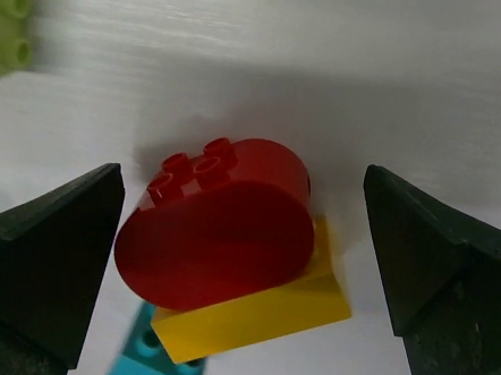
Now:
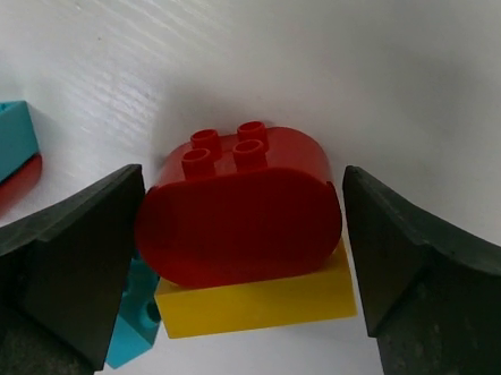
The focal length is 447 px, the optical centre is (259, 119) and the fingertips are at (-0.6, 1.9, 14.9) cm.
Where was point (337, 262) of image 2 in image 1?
[318, 267]
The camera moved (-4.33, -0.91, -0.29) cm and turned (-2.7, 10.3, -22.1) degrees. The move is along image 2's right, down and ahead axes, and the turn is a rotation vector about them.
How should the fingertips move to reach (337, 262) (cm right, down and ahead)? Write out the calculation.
Match in image 1: (318, 267)
Lens distortion: small
Without the rotation = (318, 267) rotated by (2.7, -10.3, 22.1) degrees = (184, 241)
Shift in x = 184 - 337 = -153 px
Pixels from centre = 184 - 259 = -75 px
Depth = (focal length * move right - pixels from centre * move ahead) / shift = (447 * (-4.33) - (-75) * (-0.29)) / (-153) = (-1935.51 - 21.75) / (-153) = -1957.26 / (-153) = 12.8 cm
Right of the camera = (x - centre x) * depth / focal length = (337 - 259) * 12.8 / 447 = 2.2 cm
Down from the camera = (y - centre y) * depth / focal length = (262 - 119) * 12.8 / 447 = 4.1 cm
Offset = (right, down, depth) - fingertips = (2.2, 4.1, 12.8) - (-0.6, 1.9, 14.9) = (2.8, 2.2, -2.1) cm
Would closing now pinch that exact spot? maybe
